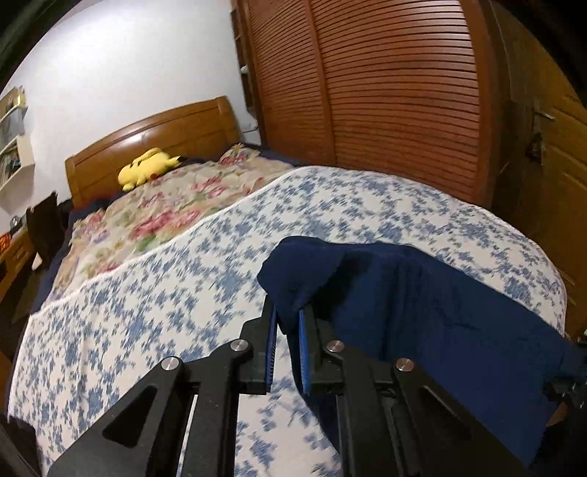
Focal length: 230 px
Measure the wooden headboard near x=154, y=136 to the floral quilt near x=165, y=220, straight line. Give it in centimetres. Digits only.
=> 101.1
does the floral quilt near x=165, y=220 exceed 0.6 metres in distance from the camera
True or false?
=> True.
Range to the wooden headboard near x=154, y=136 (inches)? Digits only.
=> 50.6
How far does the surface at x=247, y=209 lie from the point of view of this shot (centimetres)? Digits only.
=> 64.5
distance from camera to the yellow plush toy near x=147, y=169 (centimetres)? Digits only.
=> 119.0
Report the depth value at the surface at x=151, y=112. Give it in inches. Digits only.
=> 49.6
